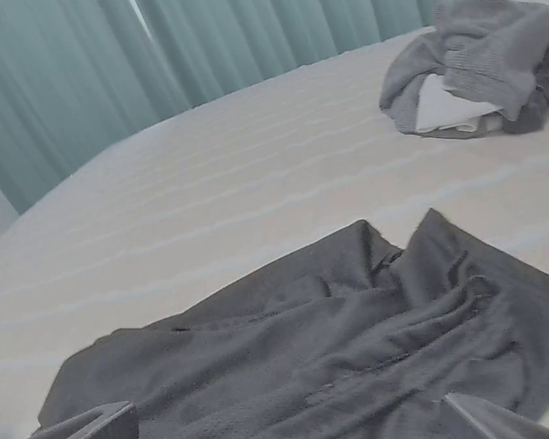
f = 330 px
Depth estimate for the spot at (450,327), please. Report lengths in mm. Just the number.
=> 139
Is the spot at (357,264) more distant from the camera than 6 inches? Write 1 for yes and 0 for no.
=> 1
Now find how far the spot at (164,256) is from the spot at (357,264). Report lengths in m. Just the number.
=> 0.227
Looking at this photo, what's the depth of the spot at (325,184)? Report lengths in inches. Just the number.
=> 13.8
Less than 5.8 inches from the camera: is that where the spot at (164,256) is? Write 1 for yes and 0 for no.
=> 0
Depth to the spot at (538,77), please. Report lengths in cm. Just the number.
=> 30.6
